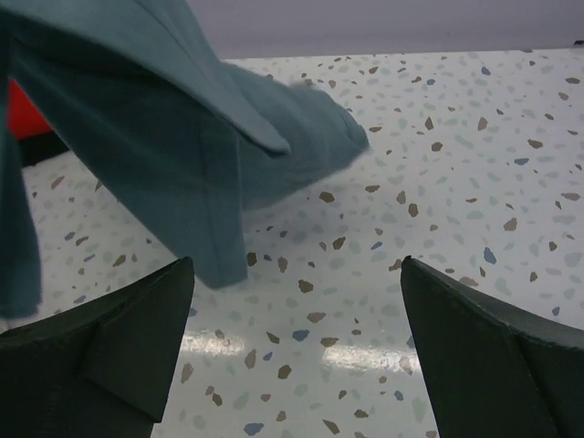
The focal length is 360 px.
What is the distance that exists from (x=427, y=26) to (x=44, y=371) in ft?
2.295

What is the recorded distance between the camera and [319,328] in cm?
39.6

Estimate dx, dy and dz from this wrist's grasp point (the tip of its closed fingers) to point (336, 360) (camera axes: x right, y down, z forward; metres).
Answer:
(0.040, 0.126, 0.228)

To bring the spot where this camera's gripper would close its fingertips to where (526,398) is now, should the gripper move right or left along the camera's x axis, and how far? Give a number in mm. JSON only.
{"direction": "right", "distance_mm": 45}

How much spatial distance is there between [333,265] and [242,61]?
1.413ft

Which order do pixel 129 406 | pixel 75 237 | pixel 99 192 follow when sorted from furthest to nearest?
pixel 99 192, pixel 75 237, pixel 129 406

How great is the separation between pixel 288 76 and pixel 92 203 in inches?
14.67

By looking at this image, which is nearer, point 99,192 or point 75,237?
point 75,237

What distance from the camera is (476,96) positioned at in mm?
541

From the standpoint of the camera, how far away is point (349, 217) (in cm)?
46.2

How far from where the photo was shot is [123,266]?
0.462 m

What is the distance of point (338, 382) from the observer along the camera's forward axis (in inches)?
14.43

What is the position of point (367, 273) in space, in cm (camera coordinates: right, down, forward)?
(8.0, 5.7, 42.2)

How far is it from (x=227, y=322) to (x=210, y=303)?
0.033 metres

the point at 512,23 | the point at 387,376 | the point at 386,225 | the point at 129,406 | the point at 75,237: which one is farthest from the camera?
the point at 512,23

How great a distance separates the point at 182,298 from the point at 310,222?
0.335m

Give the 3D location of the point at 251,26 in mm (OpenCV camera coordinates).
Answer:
(-85, -351, 632)

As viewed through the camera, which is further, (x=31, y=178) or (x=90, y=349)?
(x=31, y=178)

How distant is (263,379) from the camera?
1.234 feet

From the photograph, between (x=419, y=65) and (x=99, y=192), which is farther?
(x=419, y=65)

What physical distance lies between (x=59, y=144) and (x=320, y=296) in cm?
48.4

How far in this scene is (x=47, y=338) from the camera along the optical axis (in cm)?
6.8

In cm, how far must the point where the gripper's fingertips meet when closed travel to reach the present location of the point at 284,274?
28.7

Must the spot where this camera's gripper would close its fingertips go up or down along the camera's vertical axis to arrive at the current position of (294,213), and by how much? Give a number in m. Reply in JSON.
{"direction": "up", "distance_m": 0.033}

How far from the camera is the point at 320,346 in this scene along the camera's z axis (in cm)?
38.7

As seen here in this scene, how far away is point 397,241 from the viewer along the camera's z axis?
43.8 centimetres

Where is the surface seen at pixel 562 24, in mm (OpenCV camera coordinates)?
(426, -324, 575)
